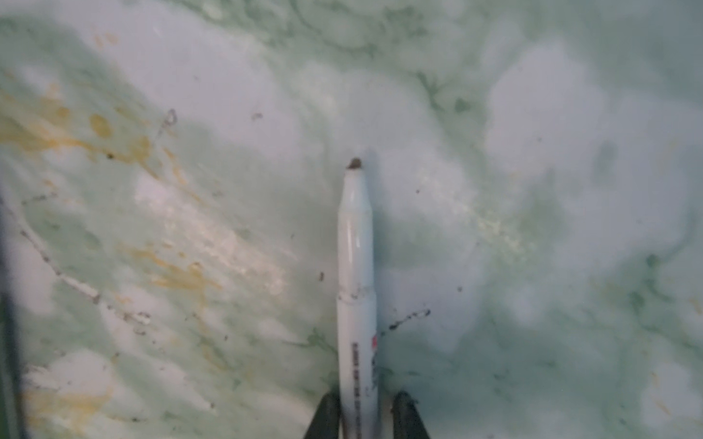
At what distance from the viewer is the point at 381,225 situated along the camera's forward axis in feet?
0.263

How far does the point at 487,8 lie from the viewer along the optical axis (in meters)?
0.066

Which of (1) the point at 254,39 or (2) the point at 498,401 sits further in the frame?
(2) the point at 498,401

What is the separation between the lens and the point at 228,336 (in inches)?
3.64

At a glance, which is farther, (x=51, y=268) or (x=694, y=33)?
(x=51, y=268)

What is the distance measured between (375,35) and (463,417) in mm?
99

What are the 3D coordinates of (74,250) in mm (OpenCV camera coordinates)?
(-73, 8, 88)

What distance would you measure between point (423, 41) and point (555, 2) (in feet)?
0.088

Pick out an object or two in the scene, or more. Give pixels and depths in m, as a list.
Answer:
- white pen [356,254]: 0.077 m

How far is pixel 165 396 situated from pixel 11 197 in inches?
2.54

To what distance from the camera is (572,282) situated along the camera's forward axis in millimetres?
80

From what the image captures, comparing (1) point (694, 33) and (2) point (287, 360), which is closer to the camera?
(1) point (694, 33)

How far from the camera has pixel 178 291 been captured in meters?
0.090

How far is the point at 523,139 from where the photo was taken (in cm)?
7.2

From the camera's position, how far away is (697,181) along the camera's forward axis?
7.1 cm

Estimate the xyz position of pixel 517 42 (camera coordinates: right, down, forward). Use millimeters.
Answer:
(35, -35, 67)

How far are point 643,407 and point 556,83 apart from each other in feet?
0.298

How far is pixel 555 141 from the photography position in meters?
0.072
